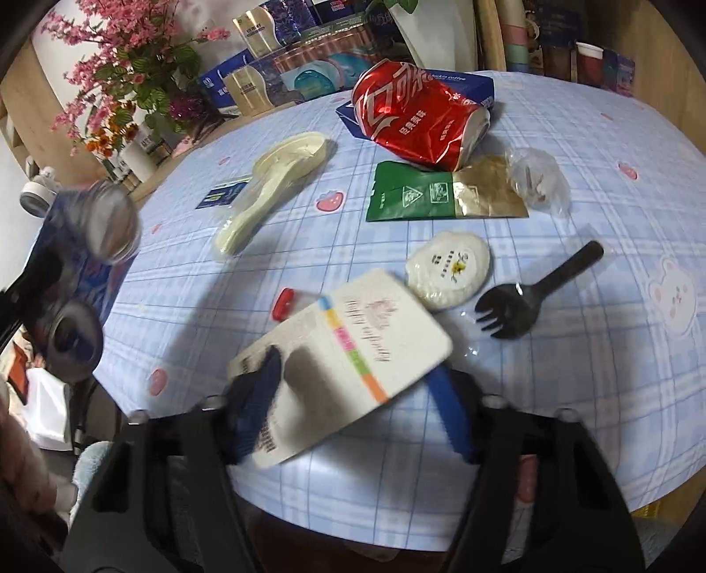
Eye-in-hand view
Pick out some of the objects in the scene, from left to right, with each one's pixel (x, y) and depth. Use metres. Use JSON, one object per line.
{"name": "small blue packet", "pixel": [223, 194], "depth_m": 0.244}
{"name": "small red cap", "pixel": [281, 311], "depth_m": 0.163}
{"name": "white rectangular card", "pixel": [352, 350], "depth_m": 0.115}
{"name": "red crushed soda can", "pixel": [406, 111], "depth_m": 0.180}
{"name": "white round packet", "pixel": [451, 267], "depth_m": 0.133}
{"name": "blue coffee box", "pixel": [479, 89], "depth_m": 0.207}
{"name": "green and gold sachet", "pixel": [483, 188], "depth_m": 0.156}
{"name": "crumpled clear plastic wrapper", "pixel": [536, 176], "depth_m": 0.145}

